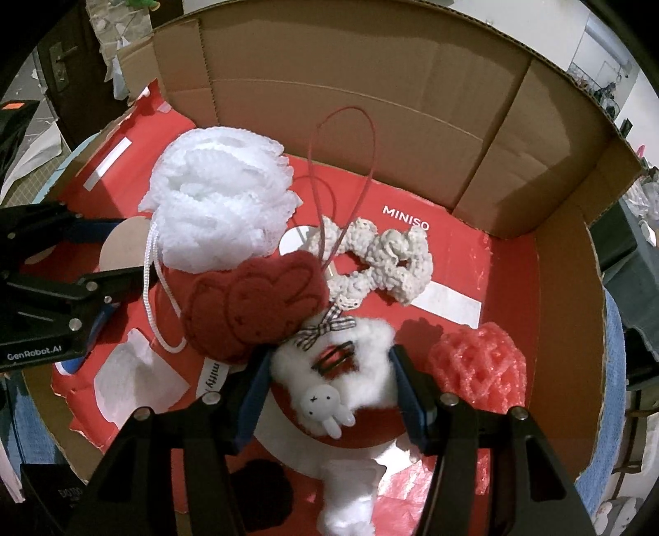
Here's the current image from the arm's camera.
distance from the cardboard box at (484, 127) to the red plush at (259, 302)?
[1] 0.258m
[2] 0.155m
2

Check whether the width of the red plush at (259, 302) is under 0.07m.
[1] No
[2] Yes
2

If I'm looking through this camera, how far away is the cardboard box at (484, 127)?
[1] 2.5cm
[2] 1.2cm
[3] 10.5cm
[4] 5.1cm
3

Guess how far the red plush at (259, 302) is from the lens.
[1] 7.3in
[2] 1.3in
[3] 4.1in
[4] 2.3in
3

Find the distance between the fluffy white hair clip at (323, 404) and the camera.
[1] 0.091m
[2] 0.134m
1

